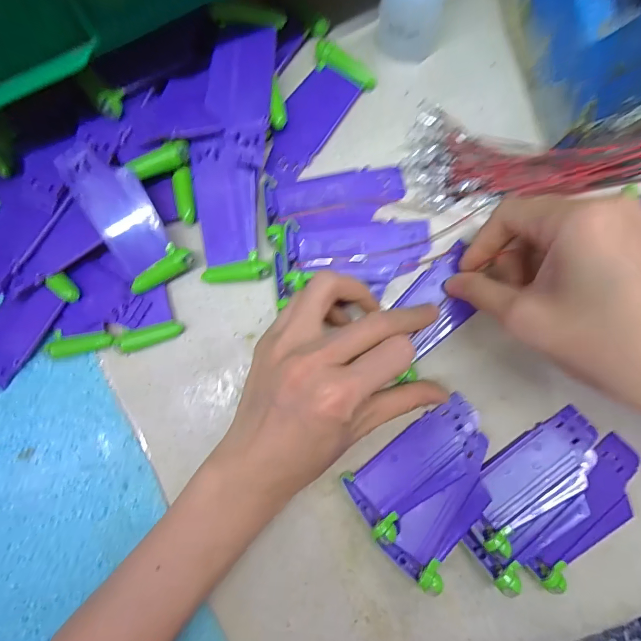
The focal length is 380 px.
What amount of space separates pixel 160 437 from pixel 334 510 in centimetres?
11.9

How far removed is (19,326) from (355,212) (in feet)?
0.751

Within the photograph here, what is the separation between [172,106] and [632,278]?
248 mm

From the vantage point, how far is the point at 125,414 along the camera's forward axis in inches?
9.68

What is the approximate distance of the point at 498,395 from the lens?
232mm

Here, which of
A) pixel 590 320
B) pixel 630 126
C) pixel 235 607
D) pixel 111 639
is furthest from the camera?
pixel 235 607

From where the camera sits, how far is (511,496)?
0.216 m

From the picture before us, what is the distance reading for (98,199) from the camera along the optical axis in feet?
0.742

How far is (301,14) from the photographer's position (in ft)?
0.838

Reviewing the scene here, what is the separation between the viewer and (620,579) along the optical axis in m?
0.214

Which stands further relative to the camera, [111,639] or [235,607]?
[235,607]

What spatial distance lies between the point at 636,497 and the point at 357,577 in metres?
0.169

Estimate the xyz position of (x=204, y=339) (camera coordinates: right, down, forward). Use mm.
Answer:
(-76, 12, 245)

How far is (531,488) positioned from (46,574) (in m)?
0.304

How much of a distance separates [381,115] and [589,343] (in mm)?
181

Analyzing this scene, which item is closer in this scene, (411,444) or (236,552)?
(236,552)

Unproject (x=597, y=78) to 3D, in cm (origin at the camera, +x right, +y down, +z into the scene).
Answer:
(13.9, -12.1, 18.9)

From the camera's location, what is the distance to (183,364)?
0.801 ft

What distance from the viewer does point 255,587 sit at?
0.232m

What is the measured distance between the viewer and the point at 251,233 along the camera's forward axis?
236mm

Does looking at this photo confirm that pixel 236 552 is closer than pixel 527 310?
No

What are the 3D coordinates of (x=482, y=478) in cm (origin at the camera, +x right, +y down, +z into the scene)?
(9.4, 9.1, 21.9)

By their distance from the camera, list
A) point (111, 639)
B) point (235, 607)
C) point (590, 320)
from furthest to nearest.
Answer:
point (235, 607) → point (111, 639) → point (590, 320)
